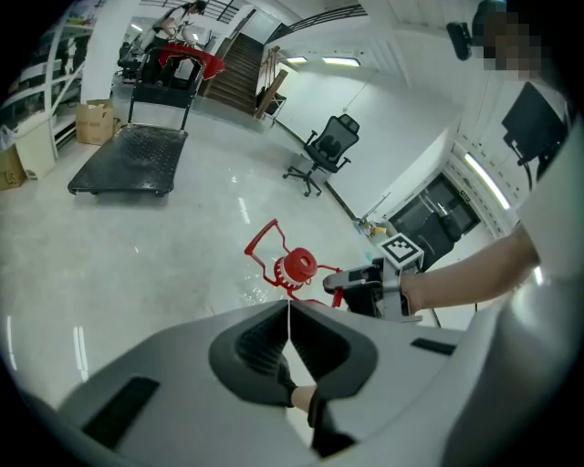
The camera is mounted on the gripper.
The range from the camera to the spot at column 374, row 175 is 2.06 m.
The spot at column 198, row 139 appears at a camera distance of 1.23 m.
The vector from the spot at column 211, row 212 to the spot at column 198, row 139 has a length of 1.18 m.
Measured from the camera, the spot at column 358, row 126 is 1.55 m away.
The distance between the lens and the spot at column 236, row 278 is 0.68 m.
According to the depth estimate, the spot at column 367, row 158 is 2.12 m from the camera.
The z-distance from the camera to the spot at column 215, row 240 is 0.74 m.
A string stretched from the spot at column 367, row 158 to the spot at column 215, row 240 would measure 2.67 m.
